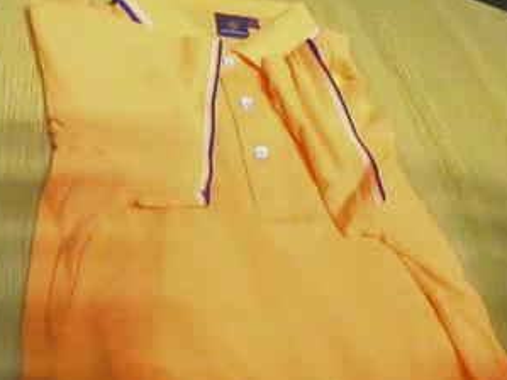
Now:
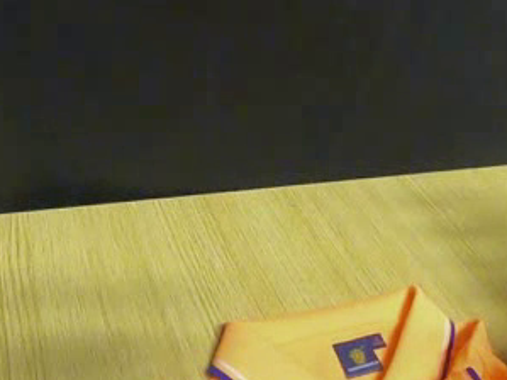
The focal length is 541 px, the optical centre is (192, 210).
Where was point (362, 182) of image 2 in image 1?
out of view
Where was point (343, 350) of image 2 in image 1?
[222, 17]
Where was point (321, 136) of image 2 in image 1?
out of view
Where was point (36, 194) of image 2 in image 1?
out of view
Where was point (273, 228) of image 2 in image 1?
out of view
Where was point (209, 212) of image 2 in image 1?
out of view
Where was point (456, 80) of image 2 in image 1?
out of view
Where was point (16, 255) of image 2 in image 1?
out of view
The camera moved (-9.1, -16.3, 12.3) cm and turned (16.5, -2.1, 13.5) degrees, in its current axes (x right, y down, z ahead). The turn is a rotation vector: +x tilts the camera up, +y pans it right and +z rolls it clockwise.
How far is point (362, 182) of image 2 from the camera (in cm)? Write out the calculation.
Same point in image 1: out of view, so can't triangulate
Depth ≈ 51.3 cm
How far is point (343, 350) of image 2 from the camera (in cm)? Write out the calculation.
Same point in image 1: (222, 17)
Lens distortion: too large to triangulate
Depth ≈ 34.8 cm
